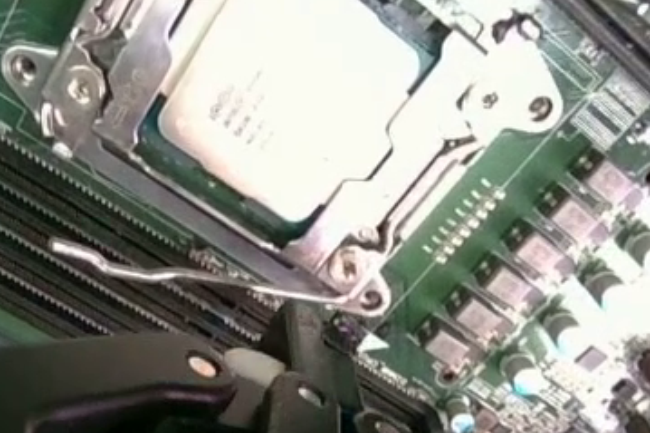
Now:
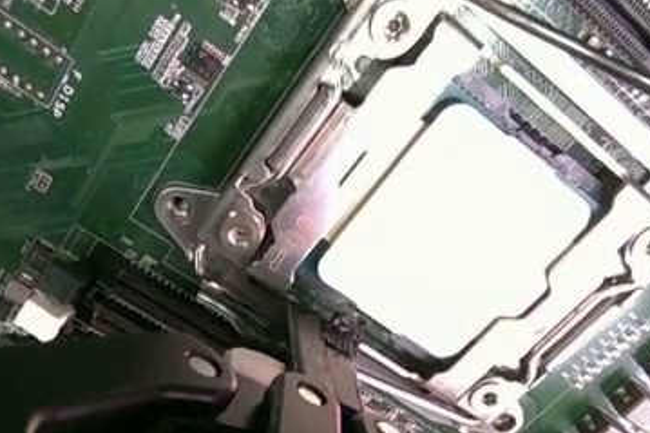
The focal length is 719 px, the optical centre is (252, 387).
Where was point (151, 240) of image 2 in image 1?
[3, 104]
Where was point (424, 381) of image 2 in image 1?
[282, 252]
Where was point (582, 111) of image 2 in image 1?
out of view
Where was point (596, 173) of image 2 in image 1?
[429, 26]
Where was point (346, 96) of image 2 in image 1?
out of view
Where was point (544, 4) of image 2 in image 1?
out of view
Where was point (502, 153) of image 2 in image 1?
out of view
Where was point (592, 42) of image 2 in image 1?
out of view
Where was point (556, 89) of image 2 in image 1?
out of view
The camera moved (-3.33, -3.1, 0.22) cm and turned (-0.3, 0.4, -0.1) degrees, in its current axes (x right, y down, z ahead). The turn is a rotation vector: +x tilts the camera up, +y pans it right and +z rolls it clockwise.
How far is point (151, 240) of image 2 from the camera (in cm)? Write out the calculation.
In image 1: (3, 104)
Lens distortion: small
With the camera's turn undone = (3, 104) rotated by (0.3, -0.4, 0.1) degrees = (-3, 99)
Shift in x = -3 - 151 = -154 px
Pixels from centre = -3 - 252 = -255 px
Depth = (focal length * move right - pixels from centre * move ahead) / shift = (719 * (-3.33) - (-255) * 0.22) / (-154) = (-2394.27 - (-56.1)) / (-154) = -2338.17 / (-154) = 15.2 cm
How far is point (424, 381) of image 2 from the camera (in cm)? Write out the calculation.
In image 1: (282, 252)
Lens distortion: small
With the camera's turn undone = (282, 252) rotated by (0.3, -0.4, 0.1) degrees = (277, 248)
Shift in x = 277 - 424 = -147 px
Pixels from centre = 277 - 252 = 25 px
Depth = (focal length * move right - pixels from centre * move ahead) / shift = (719 * (-3.33) - 25 * 0.22) / (-147) = (-2394.27 - 5.5) / (-147) = -2399.77 / (-147) = 16.3 cm
